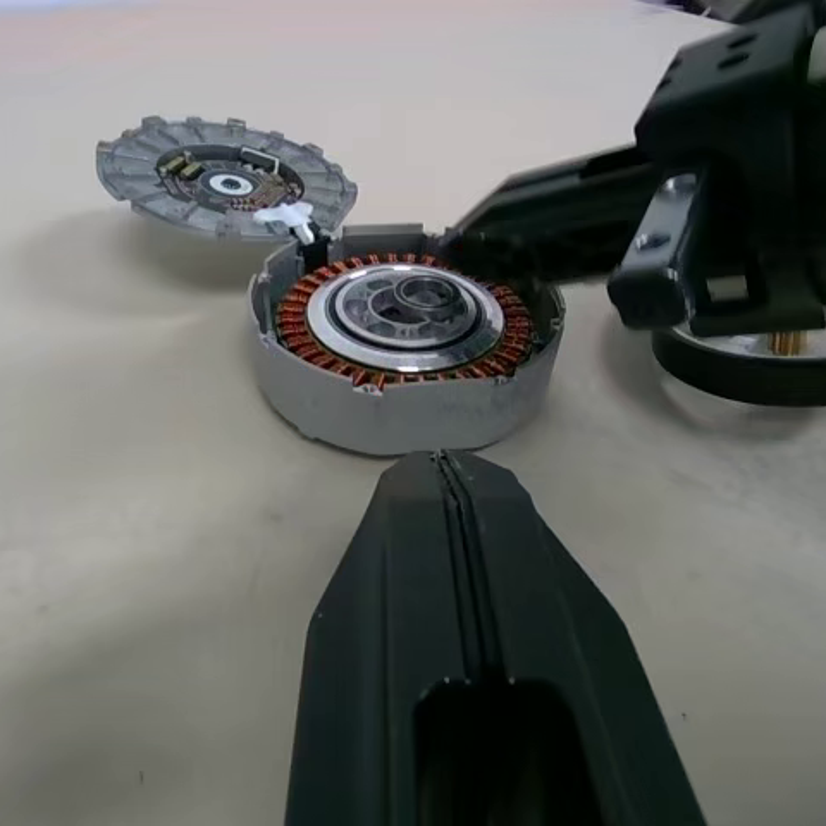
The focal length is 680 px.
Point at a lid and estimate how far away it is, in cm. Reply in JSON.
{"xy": [195, 172], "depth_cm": 25.0}
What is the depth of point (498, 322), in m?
0.20
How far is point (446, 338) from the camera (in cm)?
19.4
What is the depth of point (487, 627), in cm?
6.2
